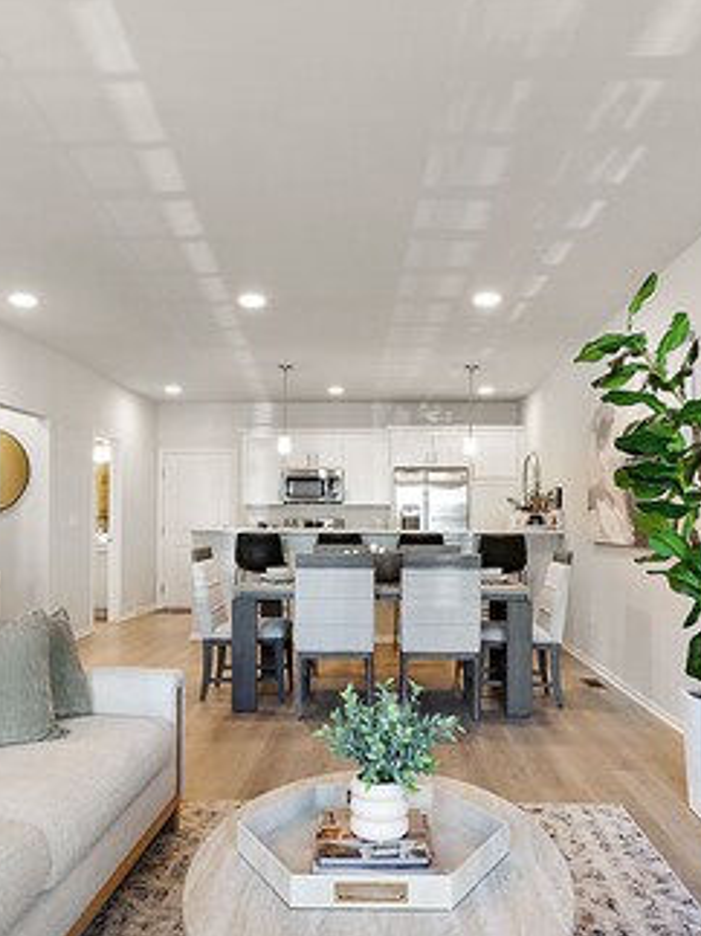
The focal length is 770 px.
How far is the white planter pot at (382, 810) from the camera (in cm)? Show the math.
Edge pixels: (379, 783), (379, 842)
Physical size ≈ 12.8 cm
Size in pixels = 842 − 783 = 59 px
Distance from the camera = focal length × physical size / size in pixels = 770 × 12.8 / 59 = 167.1 cm
